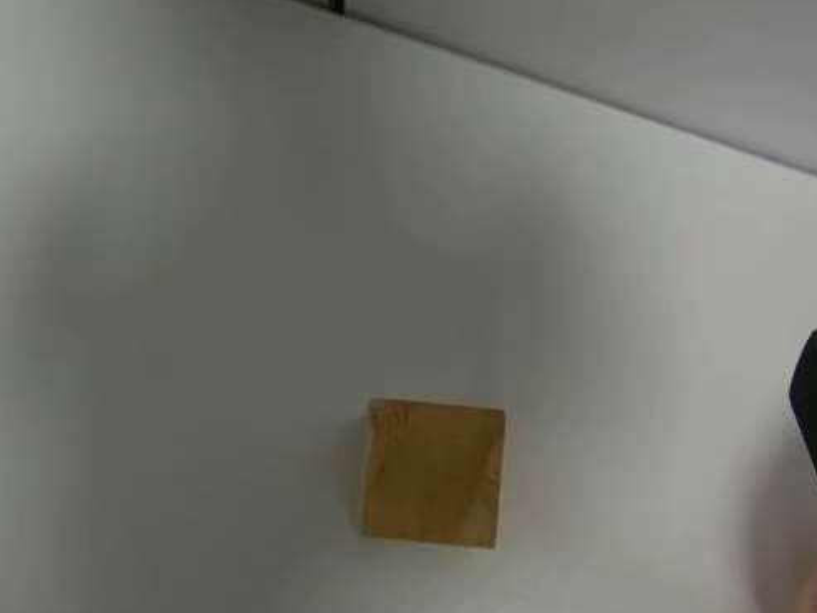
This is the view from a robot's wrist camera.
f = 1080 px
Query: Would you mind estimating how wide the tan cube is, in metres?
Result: 0.026 meters
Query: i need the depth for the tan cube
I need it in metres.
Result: 0.199 meters
